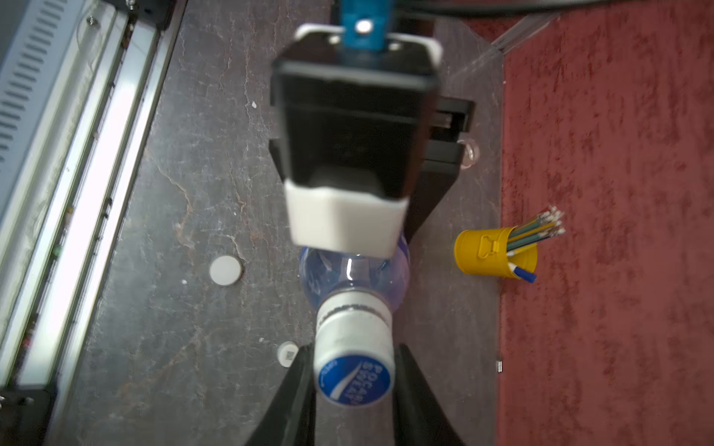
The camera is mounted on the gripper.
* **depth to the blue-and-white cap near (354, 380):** 3.2 in.
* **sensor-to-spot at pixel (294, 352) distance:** 14.4 in.
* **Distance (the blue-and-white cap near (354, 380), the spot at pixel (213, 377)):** 13.3 in.
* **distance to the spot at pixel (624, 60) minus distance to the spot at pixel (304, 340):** 4.1 in.
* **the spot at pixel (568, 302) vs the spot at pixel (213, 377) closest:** The spot at pixel (213, 377).
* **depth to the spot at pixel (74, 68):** 11.6 in.
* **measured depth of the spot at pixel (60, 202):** 11.0 in.
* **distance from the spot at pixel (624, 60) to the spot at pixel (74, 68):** 35.1 in.
